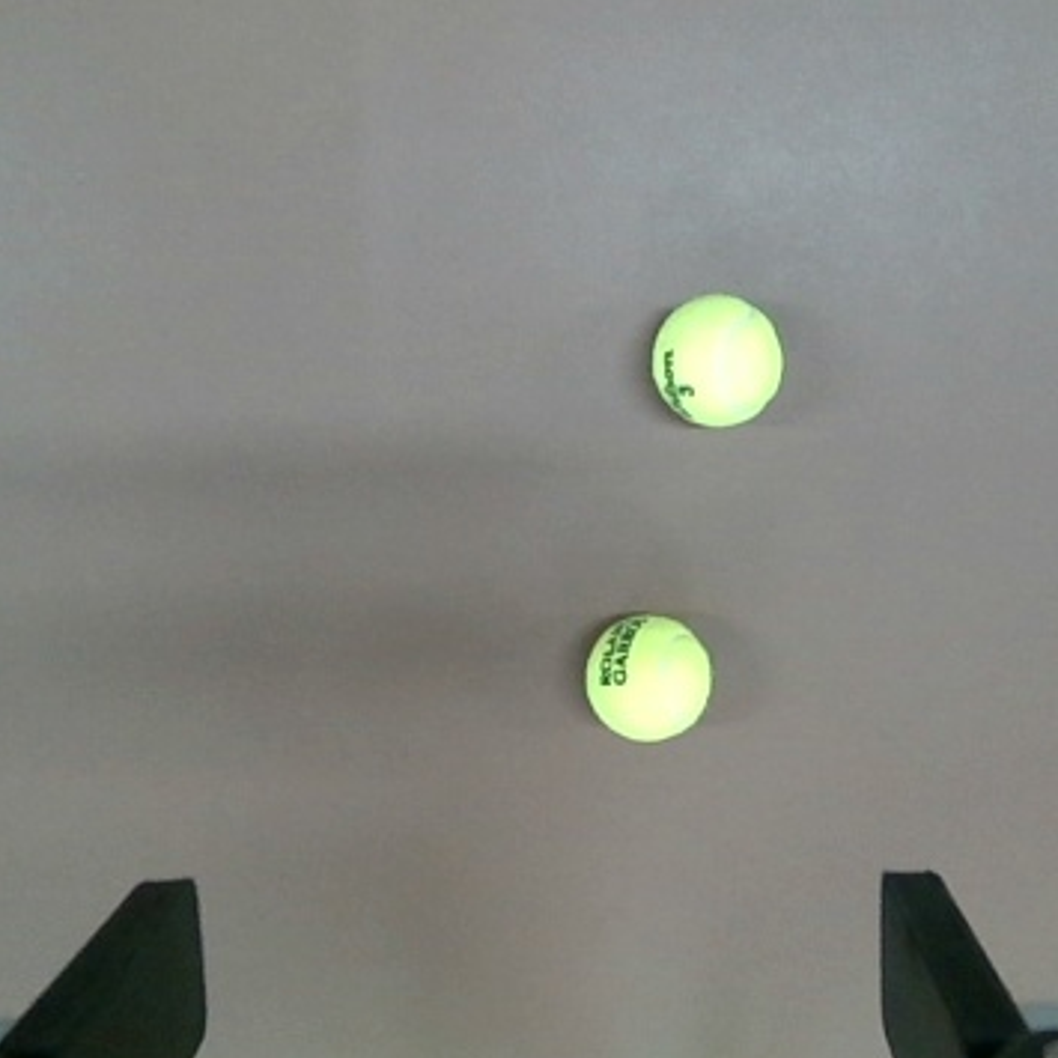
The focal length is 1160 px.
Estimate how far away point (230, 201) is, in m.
0.613
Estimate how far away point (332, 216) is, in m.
0.615
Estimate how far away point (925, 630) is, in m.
0.661
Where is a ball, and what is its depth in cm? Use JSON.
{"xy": [719, 353], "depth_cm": 57.4}
